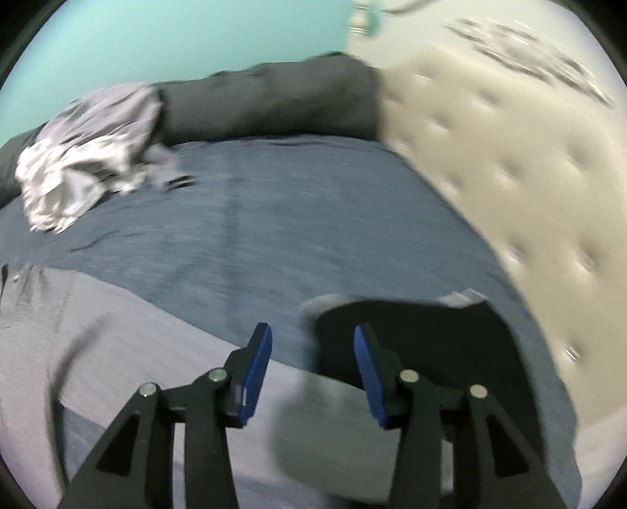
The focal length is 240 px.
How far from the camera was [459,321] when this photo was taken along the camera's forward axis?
198 mm

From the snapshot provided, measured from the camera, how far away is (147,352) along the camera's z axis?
7.97 inches

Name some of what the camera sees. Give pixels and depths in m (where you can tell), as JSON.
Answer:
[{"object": "teal wall", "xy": [156, 35]}, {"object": "tufted cream headboard", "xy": [489, 176], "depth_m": 0.296}]

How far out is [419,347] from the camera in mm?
186

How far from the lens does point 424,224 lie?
1.189 ft

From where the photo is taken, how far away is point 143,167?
0.392 metres

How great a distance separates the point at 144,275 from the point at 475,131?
1.839 feet

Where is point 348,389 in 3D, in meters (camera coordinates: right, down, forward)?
(0.034, 0.112, 0.202)

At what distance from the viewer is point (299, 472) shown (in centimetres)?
14.9

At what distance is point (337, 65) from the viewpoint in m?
0.458

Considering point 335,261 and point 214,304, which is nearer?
point 214,304

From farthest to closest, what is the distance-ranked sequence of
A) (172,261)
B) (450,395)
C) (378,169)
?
(378,169)
(172,261)
(450,395)

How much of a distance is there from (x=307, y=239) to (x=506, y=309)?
0.310m

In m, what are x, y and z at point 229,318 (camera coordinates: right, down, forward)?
(-0.087, 0.053, 0.244)

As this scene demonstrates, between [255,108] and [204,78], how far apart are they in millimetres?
238

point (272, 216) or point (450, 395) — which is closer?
point (450, 395)

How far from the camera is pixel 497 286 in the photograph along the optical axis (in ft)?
0.931

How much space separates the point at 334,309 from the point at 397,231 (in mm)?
190
